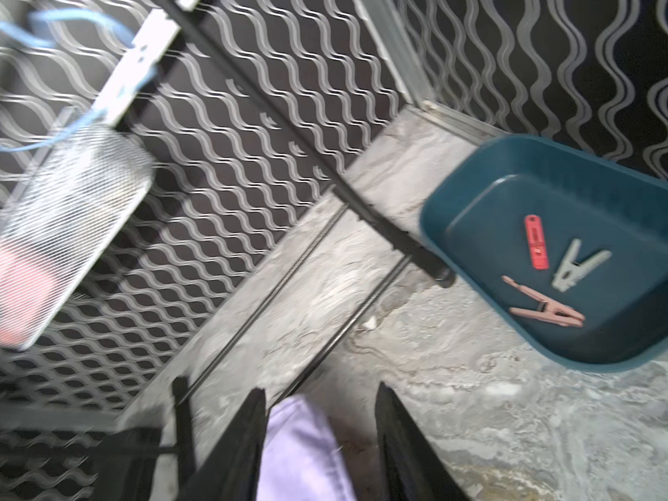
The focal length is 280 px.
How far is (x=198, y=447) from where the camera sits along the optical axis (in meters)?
0.565

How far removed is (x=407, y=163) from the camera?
0.543m

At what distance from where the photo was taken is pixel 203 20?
0.467m

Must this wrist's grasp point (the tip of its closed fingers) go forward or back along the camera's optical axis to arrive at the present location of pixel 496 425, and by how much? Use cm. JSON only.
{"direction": "forward", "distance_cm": 20.2}

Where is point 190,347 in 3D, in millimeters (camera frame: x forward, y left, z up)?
(752, 393, -247)

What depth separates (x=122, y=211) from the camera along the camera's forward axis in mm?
446

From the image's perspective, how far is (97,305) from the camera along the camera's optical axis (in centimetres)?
64.3

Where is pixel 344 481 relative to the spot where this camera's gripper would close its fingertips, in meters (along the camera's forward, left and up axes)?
(0.172, -0.012, -0.154)

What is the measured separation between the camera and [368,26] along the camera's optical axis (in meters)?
0.553

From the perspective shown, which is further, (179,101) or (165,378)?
(165,378)

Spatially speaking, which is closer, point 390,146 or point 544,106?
point 544,106

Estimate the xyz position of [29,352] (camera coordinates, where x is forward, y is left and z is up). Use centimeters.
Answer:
(63.6, 72.0, -22.5)

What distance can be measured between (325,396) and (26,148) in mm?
626

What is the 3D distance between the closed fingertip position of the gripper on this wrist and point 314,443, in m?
0.240

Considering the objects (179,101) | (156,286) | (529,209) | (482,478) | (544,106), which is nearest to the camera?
(482,478)

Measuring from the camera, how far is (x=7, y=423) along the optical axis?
68.5 centimetres

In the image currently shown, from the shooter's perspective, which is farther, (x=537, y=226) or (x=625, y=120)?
(x=537, y=226)

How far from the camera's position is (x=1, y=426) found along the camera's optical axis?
676 millimetres

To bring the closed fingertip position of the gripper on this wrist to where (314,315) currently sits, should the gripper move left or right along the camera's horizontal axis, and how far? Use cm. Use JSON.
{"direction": "left", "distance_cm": 3.5}

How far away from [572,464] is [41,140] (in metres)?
0.807

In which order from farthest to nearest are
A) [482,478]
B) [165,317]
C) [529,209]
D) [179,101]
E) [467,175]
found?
[165,317] > [179,101] > [467,175] > [529,209] > [482,478]

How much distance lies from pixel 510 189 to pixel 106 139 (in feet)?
1.952

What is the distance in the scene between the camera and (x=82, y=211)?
42.4cm

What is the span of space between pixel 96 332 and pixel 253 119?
24.53 inches

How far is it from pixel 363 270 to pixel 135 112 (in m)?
0.489

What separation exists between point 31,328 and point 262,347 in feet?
1.315

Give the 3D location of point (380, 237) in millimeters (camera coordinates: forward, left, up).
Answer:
(502, -81, 23)
